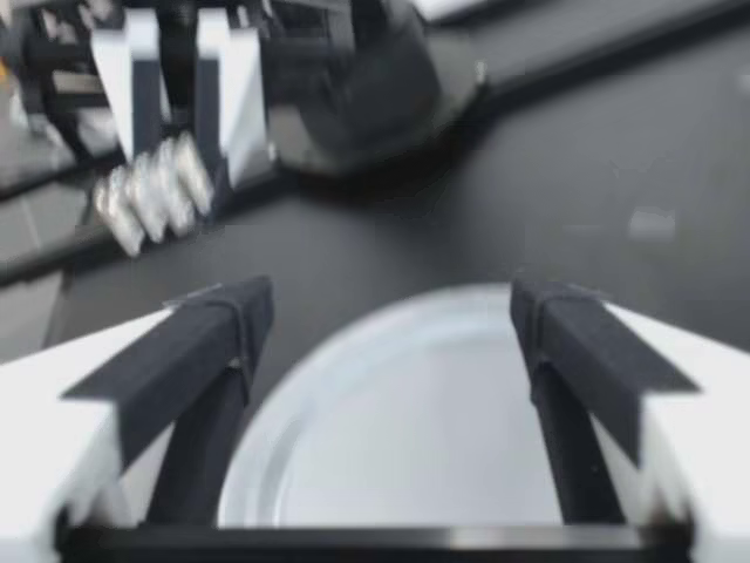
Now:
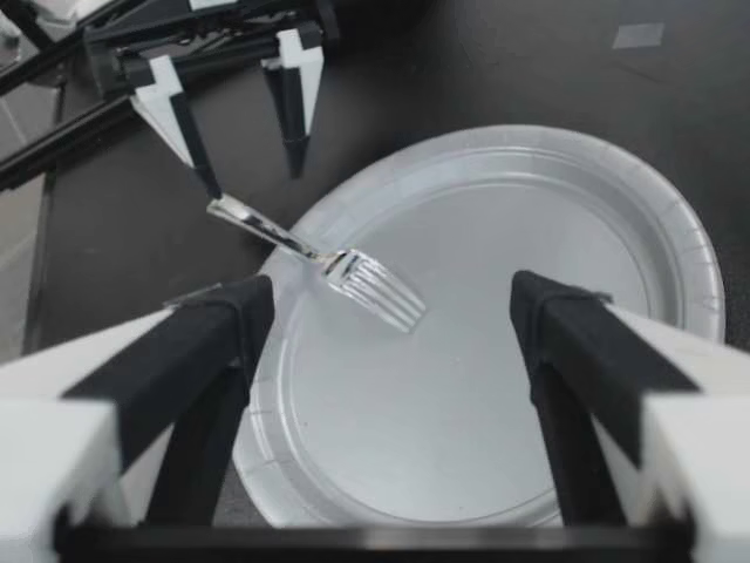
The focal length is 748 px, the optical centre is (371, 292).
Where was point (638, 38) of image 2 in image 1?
[652, 226]
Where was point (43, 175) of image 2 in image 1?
[60, 272]
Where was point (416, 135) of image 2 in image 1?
[434, 289]
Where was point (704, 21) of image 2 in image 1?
[715, 220]
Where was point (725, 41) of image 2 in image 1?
[734, 242]
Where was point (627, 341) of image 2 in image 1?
on the gripper
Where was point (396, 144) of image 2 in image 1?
[414, 295]
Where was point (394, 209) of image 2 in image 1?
[407, 359]
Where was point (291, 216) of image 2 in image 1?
[303, 351]
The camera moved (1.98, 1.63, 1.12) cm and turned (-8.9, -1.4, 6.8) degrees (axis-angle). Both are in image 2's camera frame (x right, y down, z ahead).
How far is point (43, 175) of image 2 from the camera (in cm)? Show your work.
Same point in image 1: (60, 272)
Lens distortion: small
Without the rotation = (60, 272) rotated by (8.9, 1.4, -6.8) degrees = (70, 192)
Parallax in x = 70 - 43 = 27 px
Pixels from centre = 70 - 371 = -301 px
Depth = (focal length * move right - pixels from centre * move ahead) / parallax = (748 * 1.98 - (-301) * 1.12) / 27 = (1481.04 - (-337.12)) / 27 = 1818.16 / 27 = 67.3 cm
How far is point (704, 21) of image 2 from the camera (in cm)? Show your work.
Same point in image 1: (715, 220)
Lens distortion: small
Without the rotation = (715, 220) rotated by (8.9, 1.4, -6.8) degrees = (730, 55)
Parallax in y = 55 - 21 = 34 px
Pixels from centre = 55 - 292 = -237 px
Depth = (focal length * move down - pixels from centre * move ahead) / parallax = (748 * 1.63 - (-237) * 1.12) / 34 = (1219.24 - (-265.44)) / 34 = 1484.68 / 34 = 43.7 cm
